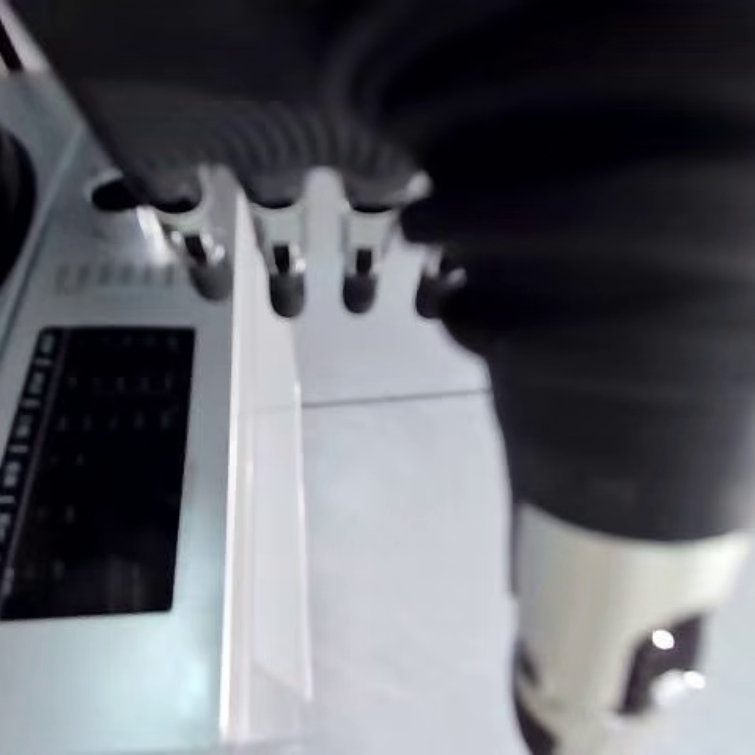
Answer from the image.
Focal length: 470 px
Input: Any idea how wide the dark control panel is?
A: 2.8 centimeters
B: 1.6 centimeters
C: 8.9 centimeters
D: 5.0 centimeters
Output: C: 8.9 centimeters
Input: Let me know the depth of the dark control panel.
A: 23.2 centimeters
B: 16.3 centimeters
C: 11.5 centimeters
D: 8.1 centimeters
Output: A: 23.2 centimeters
